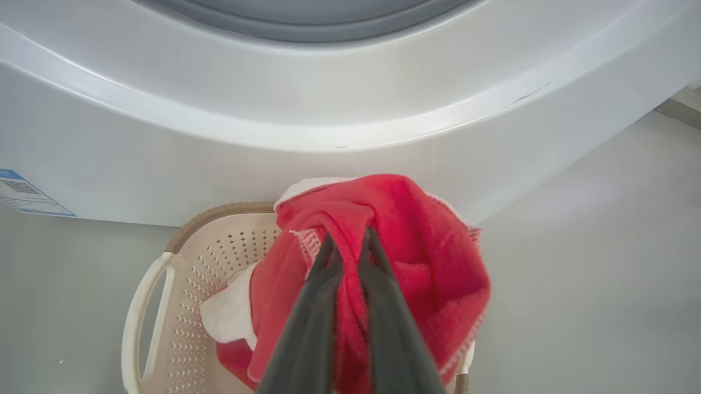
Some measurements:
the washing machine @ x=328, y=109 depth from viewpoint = 0.23 meters
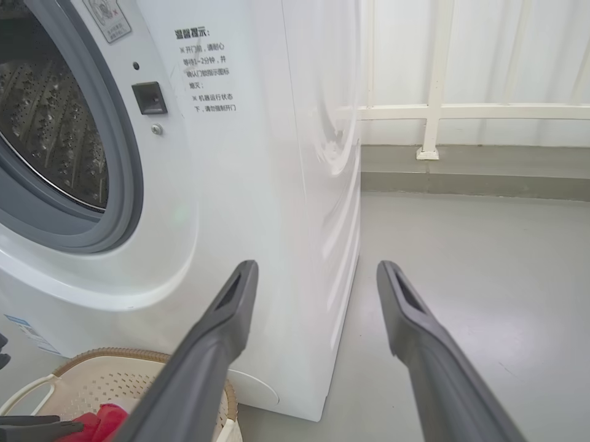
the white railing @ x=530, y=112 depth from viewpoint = 0.95 meters
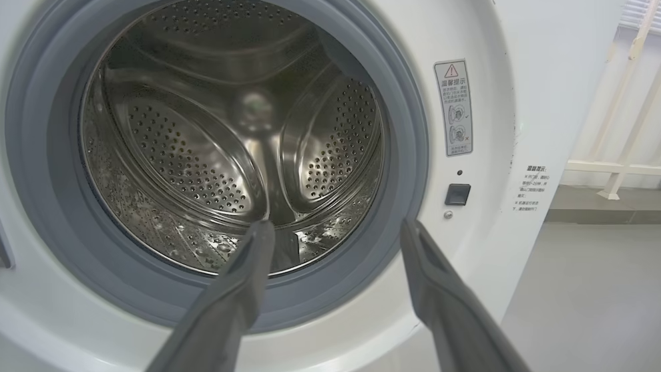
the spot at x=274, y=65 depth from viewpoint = 0.56 meters
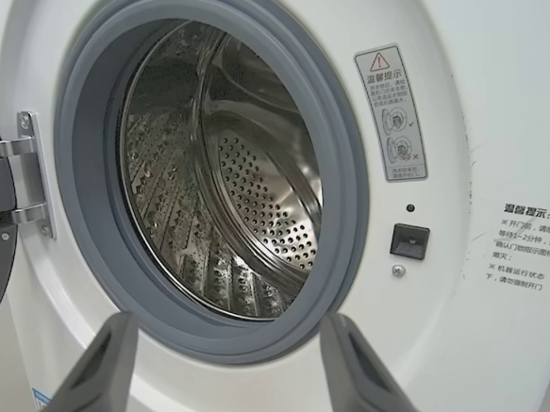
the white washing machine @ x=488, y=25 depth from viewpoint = 0.27 meters
